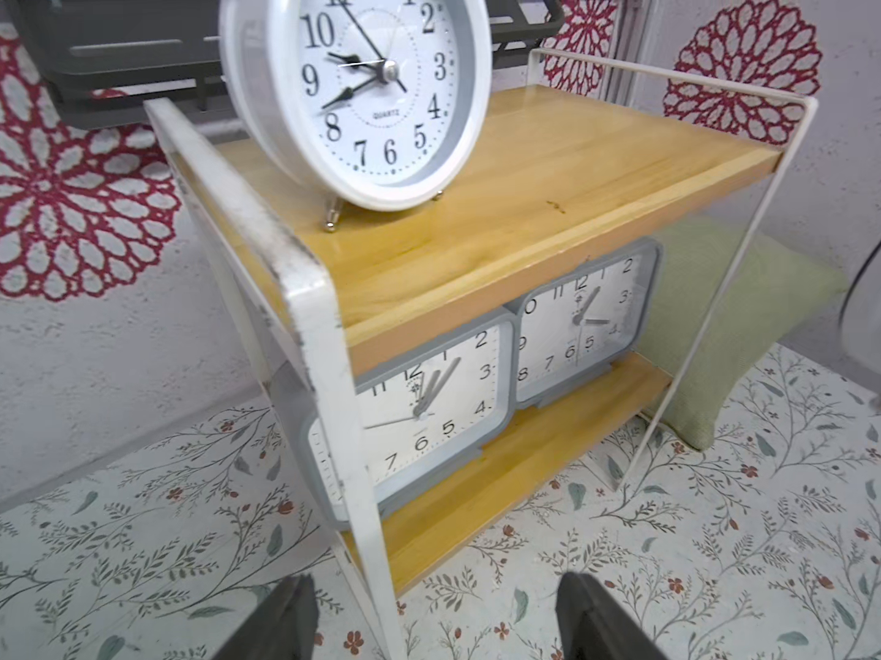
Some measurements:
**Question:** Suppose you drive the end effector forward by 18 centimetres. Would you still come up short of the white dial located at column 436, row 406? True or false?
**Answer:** false

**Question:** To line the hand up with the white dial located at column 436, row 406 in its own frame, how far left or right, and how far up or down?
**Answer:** 0.6 centimetres left / 4.2 centimetres down

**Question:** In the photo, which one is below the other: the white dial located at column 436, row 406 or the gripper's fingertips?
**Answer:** the gripper's fingertips

